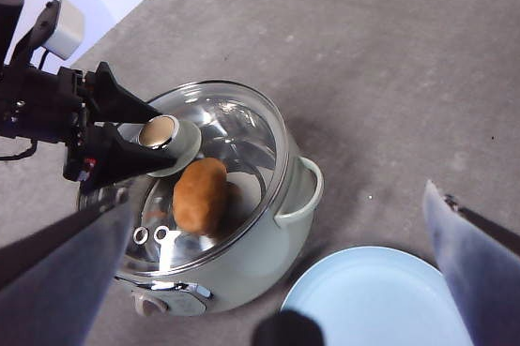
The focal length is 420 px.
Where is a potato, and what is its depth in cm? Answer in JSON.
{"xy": [200, 194], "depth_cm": 46.5}
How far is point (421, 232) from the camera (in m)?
0.482
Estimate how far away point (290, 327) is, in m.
0.446
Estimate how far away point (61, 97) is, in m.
0.363
